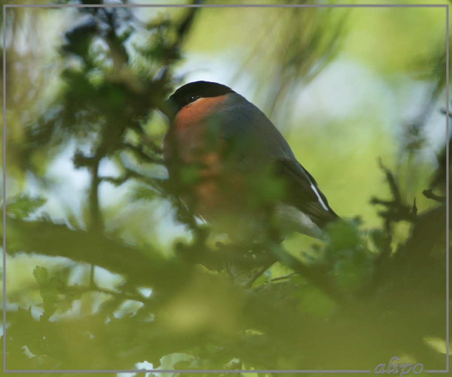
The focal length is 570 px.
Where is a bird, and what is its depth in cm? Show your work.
Pixel: (238, 168)
Endpoints: (167, 98), (321, 238)
Span in the image = √((321 − 167)² + (238 − 98)²) = 208 px
Actual span ≈ 11.3 cm
Depth = focal length × actual span ÷ span in the image = 570 × 11.3 ÷ 208 = 31.0 cm
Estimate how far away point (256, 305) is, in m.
0.314
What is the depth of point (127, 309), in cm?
30.2
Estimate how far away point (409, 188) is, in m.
0.344
